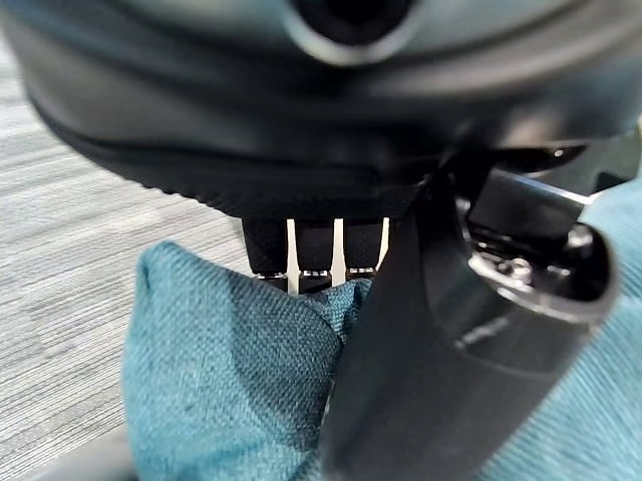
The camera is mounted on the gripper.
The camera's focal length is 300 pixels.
Seen from the camera, which is farther off, the surface at (141,181) or the surface at (17,404)?
surface at (17,404)

What's the depth of the surface at (457,138) in this frame? Report lengths in centimeters. Digits only.
5.6

How far is the surface at (561,397) from me, looking through this camera? Report lengths in centimeters. Digits only.
8.5

Need depth of the surface at (277,177) from the camera. Report lengths in centimeters. Digits only.
6.5

Can you estimate how far the surface at (195,258) is from the surface at (277,177)? Report lengths in centimeters. Digits only.
4.0

distance from camera to the surface at (195,258)? Report lengths in centimeters. Digits only.
8.8

